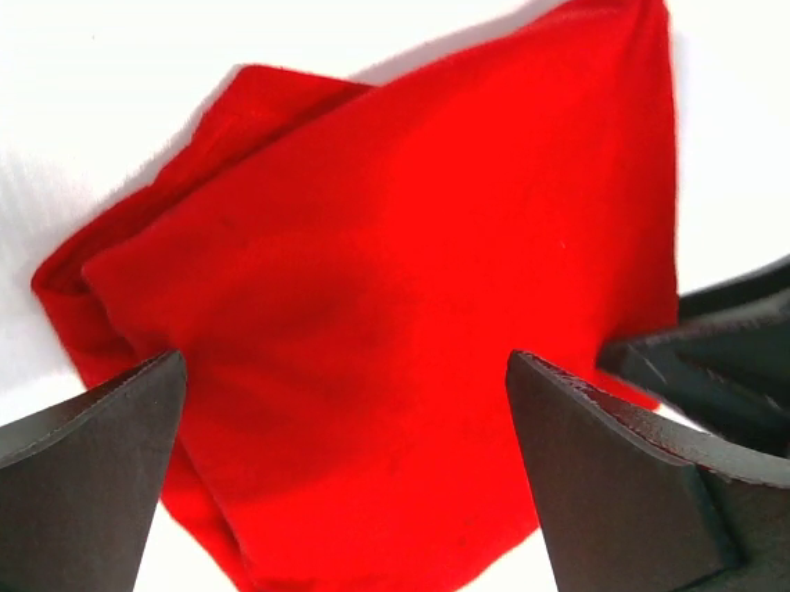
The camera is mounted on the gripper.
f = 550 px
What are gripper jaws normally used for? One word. Grasping
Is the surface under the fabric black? No, the surface under the fabric is white.
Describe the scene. A bright red, folded cloth lies on a white surface. Two grey gripper fingers reach in from the lower left and lower right. A dark, blurry object comes in from the right edge and overlaps the cloth.
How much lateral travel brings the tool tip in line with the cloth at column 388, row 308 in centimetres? 1.4 centimeters to the right.
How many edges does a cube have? Twelve edges
